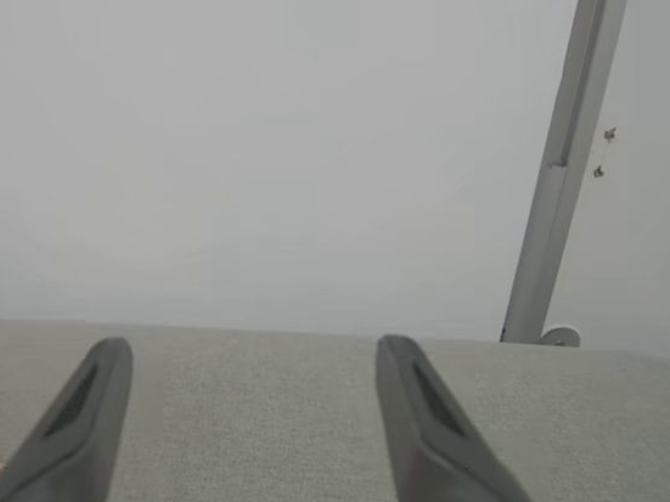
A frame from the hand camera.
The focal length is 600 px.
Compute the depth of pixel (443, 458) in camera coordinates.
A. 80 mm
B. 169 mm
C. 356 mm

A. 80 mm

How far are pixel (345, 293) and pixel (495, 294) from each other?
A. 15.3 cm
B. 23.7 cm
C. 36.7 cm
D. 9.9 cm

A. 15.3 cm

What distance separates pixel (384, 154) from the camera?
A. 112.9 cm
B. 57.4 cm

B. 57.4 cm

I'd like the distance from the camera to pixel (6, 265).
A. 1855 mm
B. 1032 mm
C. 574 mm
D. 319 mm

C. 574 mm

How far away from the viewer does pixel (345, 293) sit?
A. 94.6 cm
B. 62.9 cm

B. 62.9 cm

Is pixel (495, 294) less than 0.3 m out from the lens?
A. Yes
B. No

B. No

